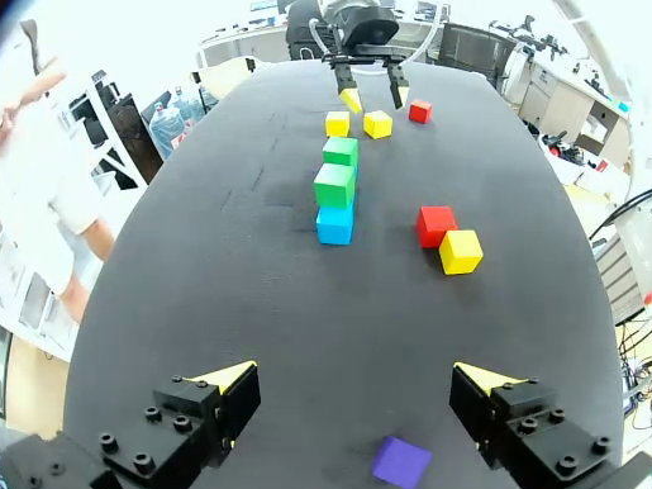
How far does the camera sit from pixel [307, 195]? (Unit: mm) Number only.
310
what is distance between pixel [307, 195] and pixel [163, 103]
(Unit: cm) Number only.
221.3
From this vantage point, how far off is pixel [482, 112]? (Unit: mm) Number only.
432
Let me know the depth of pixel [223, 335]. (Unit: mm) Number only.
219
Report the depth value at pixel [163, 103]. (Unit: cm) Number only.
167.3
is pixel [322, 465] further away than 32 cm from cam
No
